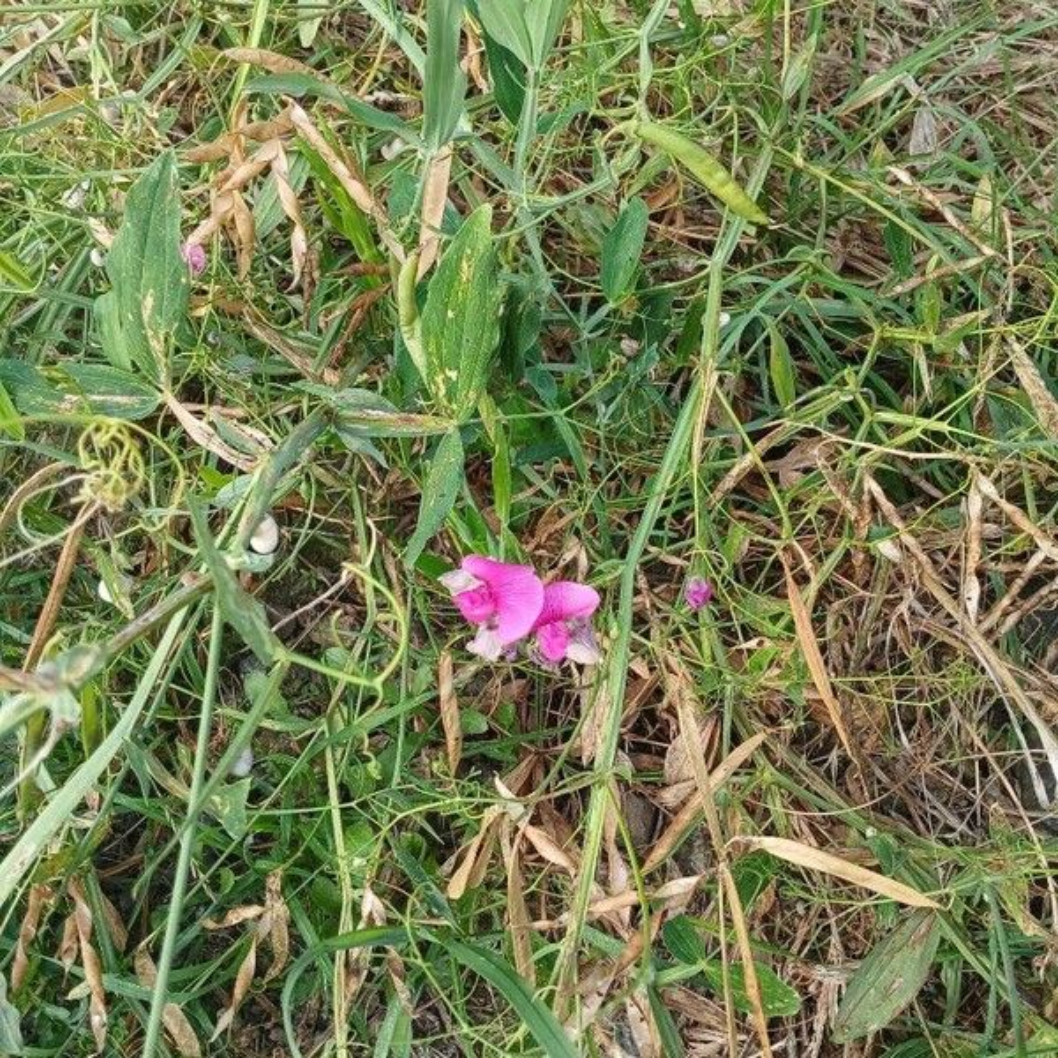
the broad green leaf seen at [145, 275] width estimate = 23 millimetres
the pink pea flower seen at [496, 602] est. width = 24 millimetres
the flower petal seen at [510, 595] maximum length = 26 millimetres
the dry leaf fragment seen at [836, 868] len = 63 millimetres
the seed pod seen at [704, 170] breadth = 7 millimetres
